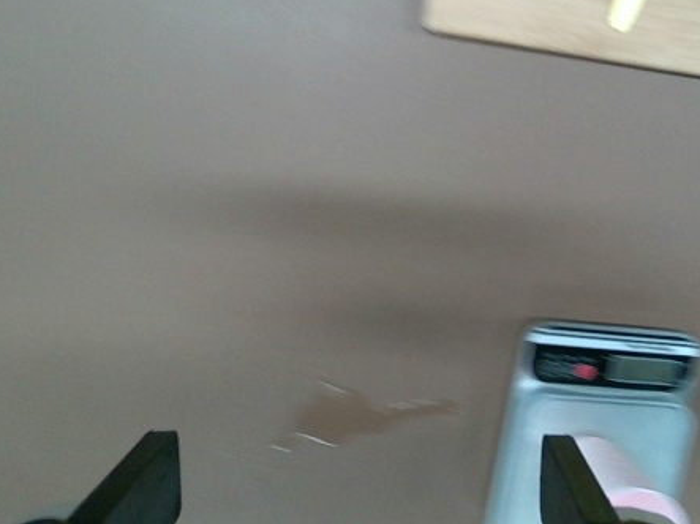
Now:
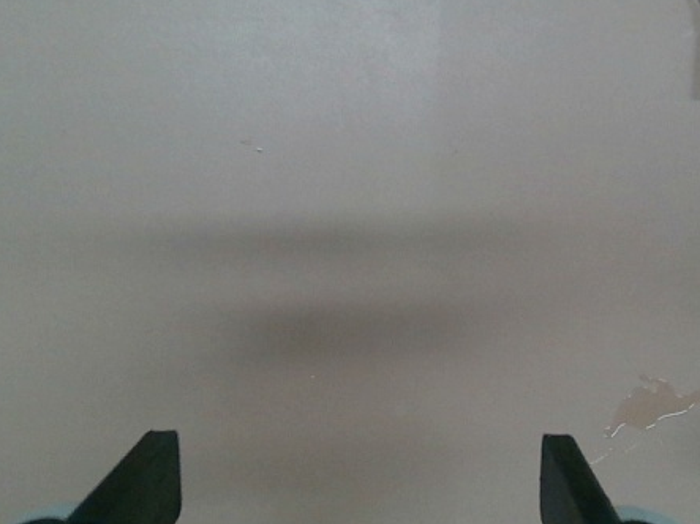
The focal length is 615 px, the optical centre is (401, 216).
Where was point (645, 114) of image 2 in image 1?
[336, 41]
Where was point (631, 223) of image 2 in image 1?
[312, 183]
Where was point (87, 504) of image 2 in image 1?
on the gripper
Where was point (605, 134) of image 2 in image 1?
[280, 61]
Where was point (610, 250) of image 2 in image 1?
[284, 215]
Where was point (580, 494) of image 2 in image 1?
on the gripper
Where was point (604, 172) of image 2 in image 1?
[277, 112]
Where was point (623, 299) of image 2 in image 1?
[299, 280]
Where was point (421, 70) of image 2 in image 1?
out of view
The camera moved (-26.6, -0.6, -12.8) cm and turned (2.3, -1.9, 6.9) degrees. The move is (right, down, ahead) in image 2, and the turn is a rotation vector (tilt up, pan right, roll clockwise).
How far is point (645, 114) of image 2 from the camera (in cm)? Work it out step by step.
In image 1: (336, 41)
Lens distortion: small
Without the rotation = (336, 41) rotated by (-2.3, 1.9, -6.9) degrees = (338, 76)
Shift in x = 338 − 645 = -307 px
Pixels from centre = 338 − 401 = -63 px
Depth = (focal length × move right − pixels from centre × move ahead) / shift = (615 × (-26.6) − (-63) × (-12.8)) / (-307) = (-16359 − 806.4) / (-307) = -17165.4 / (-307) = 55.9 cm
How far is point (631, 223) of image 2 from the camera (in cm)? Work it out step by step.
In image 1: (312, 183)
Lens distortion: small
Without the rotation = (312, 183) rotated by (-2.3, 1.9, -6.9) degrees = (331, 217)
Shift in x = 331 − 631 = -300 px
Pixels from centre = 331 − 401 = -70 px
Depth = (focal length × move right − pixels from centre × move ahead) / shift = (615 × (-26.6) − (-70) × (-12.8)) / (-300) = (-16359 − 896) / (-300) = -17255 / (-300) = 57.5 cm
